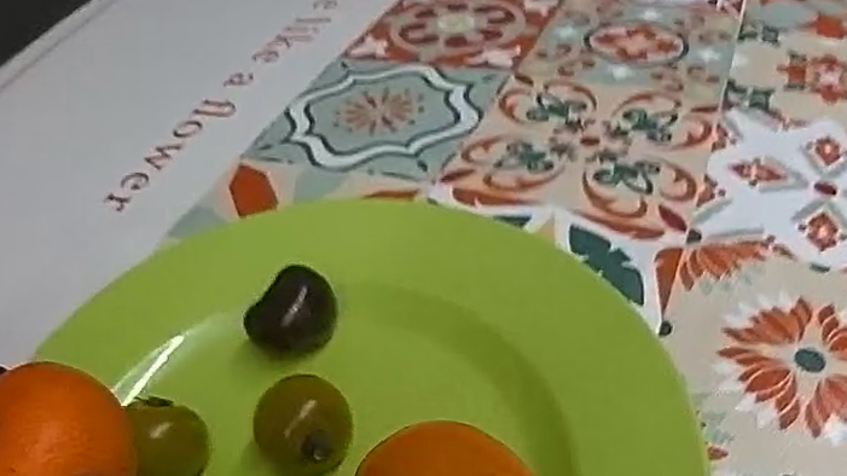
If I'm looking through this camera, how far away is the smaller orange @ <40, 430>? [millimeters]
~119 millimeters.
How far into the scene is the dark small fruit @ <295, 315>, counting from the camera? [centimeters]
~22.4 centimeters.
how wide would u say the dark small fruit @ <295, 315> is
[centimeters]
~2.5 centimeters.
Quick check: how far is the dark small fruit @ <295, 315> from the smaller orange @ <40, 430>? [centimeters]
~11.0 centimeters.
